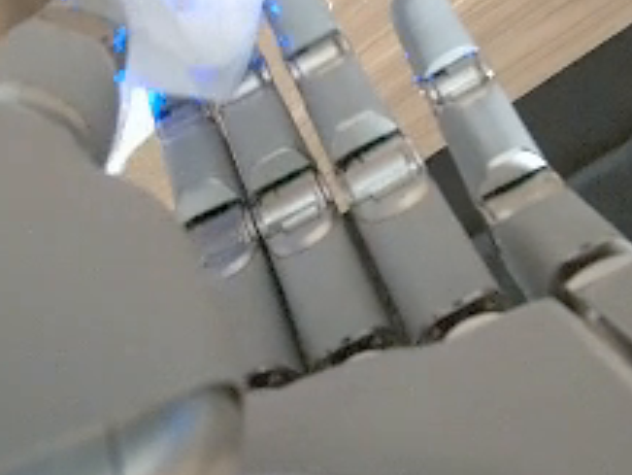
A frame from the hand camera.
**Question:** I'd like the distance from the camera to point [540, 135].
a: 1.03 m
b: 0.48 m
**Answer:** b

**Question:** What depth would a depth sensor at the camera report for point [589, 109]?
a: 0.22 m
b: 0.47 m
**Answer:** b

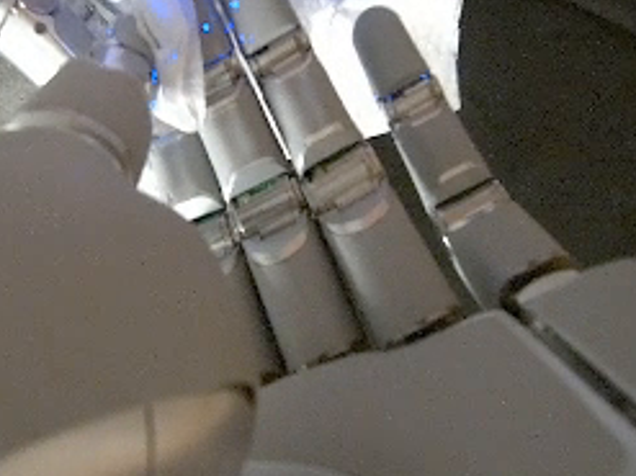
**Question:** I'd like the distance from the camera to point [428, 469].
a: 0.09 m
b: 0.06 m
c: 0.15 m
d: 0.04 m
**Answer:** b

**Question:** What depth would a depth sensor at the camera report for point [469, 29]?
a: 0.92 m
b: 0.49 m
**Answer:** b

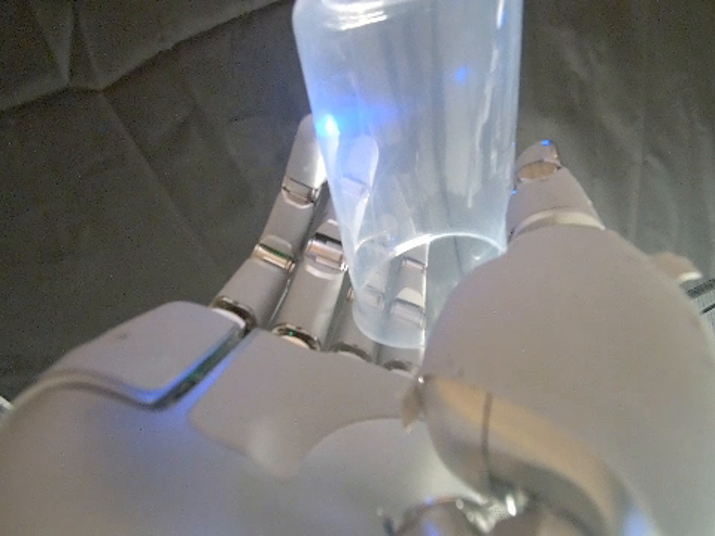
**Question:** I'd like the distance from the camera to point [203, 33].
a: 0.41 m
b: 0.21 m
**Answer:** a

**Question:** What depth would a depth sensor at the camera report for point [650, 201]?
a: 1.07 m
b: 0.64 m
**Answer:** b

